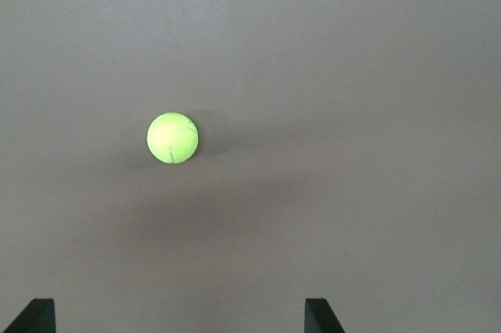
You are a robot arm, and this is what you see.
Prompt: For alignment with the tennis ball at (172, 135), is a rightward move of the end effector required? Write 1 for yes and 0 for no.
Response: 0

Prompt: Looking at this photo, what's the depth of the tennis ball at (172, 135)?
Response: 528mm.

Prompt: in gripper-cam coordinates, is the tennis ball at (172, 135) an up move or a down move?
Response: Up.

